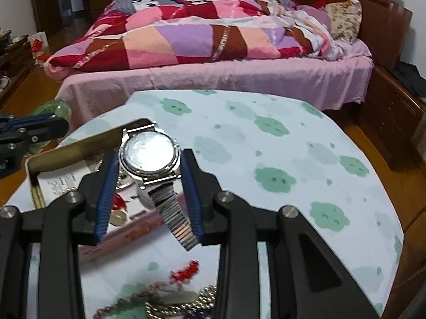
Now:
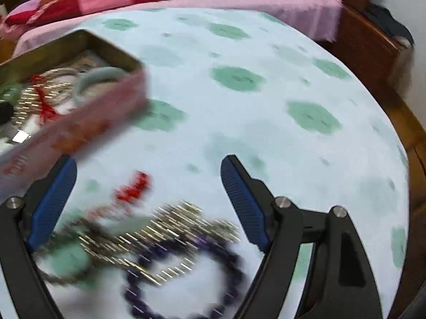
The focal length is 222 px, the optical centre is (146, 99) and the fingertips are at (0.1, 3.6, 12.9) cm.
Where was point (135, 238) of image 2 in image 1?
[183, 306]
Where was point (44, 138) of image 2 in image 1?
[119, 232]
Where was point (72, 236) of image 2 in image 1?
[137, 303]
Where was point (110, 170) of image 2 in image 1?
[167, 255]
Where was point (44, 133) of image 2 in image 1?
[121, 229]
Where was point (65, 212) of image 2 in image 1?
[130, 284]
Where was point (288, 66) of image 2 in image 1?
[318, 165]
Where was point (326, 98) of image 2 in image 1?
[343, 196]
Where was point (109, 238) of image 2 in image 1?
[164, 305]
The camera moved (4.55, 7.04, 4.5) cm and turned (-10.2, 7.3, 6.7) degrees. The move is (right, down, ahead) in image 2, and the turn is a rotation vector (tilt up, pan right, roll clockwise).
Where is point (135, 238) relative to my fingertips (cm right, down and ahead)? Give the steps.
Match in image 1: (183, 306)
Lens distortion: too large to triangulate
Depth by eye ≈ 13.4 cm
Right of the camera ≈ -0.8 cm
Down from the camera ≈ 9.8 cm
Offset = (right, down, depth) - fingertips = (-0.8, 9.8, 13.4) - (0.1, 3.6, 12.9) = (-0.9, 6.2, 0.5) cm
If I closed now, would that point be between the fingertips? no
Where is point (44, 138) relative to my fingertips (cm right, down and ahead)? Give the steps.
Match in image 1: (119, 232)
Lens distortion: too large to triangulate
Depth by eye ≈ 16.5 cm
Right of the camera ≈ -8.3 cm
Down from the camera ≈ 3.1 cm
Offset = (right, down, depth) - fingertips = (-8.3, 3.1, 16.5) - (0.1, 3.6, 12.9) = (-8.4, -0.5, 3.6) cm
If I closed now, would that point be between the fingertips? no
